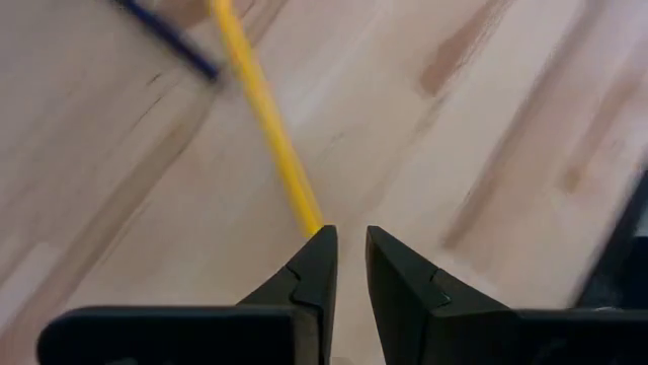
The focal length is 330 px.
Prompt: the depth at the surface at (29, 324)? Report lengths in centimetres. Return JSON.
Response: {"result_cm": 11.8}

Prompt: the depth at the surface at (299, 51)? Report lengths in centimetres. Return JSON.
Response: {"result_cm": 14.6}

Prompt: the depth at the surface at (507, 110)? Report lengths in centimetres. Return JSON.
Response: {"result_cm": 18.0}

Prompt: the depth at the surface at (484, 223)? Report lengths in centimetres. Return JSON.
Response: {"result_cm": 17.5}

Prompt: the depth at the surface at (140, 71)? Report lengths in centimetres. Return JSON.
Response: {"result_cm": 12.8}

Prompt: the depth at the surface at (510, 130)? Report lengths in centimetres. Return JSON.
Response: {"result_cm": 18.0}

